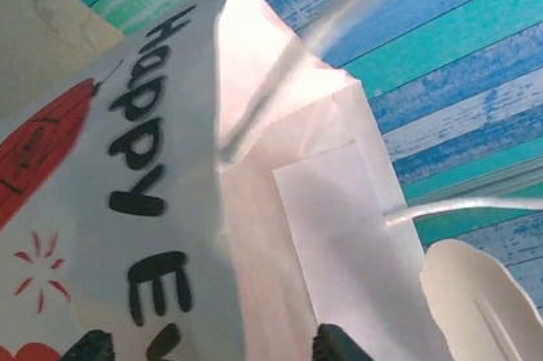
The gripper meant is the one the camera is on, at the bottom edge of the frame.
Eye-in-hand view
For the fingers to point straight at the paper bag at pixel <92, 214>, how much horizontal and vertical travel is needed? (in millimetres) Just 30 millimeters to the left and 6 millimeters up.
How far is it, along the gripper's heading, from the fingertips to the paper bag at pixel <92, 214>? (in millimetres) Looks like 40 millimeters.
